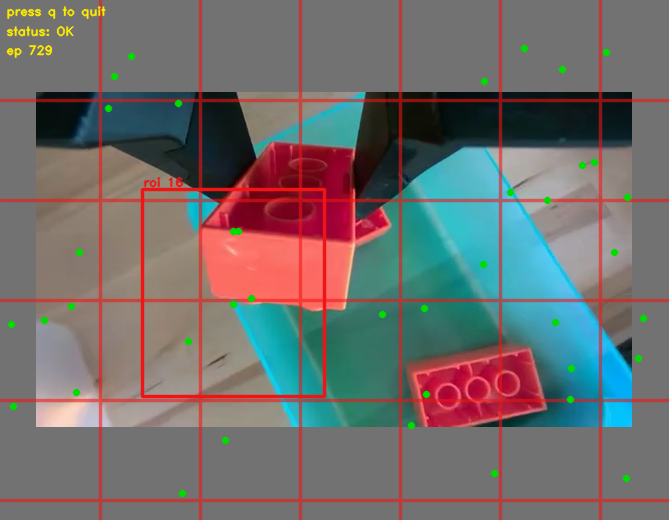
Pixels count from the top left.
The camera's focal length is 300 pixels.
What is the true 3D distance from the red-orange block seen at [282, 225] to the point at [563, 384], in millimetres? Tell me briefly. Somewhere around 178 mm.
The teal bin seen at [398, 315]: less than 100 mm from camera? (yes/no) No.
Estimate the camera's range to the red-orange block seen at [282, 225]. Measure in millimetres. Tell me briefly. Roughly 67 mm.
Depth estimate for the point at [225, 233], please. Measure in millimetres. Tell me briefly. It's roughly 63 mm from the lens.
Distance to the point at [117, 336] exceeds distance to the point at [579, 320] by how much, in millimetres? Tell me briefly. Around 58 mm, I think.
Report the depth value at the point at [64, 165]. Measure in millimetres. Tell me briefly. The depth is 198 mm.
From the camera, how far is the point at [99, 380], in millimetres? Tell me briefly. Close to 179 mm.
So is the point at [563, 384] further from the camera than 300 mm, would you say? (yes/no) No.
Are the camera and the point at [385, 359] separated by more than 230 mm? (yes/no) No.
